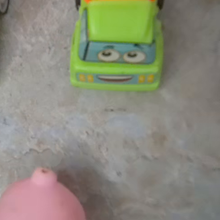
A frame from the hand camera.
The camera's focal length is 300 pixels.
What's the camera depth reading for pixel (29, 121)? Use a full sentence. The estimated depth of pixel (29, 121) from the camera is 11.1 cm.
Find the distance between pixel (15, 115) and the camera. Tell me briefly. Judging by eye, pixel (15, 115) is 11.1 cm from the camera.
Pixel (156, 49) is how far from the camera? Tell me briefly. The depth of pixel (156, 49) is 9.8 cm.
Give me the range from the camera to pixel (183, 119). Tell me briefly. The distance between the lens and pixel (183, 119) is 11.1 cm.
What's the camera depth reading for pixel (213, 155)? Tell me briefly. The distance between the lens and pixel (213, 155) is 10.9 cm.
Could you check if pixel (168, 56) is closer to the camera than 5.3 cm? nope
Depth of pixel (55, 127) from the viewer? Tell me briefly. Pixel (55, 127) appears at a camera distance of 11.0 cm.
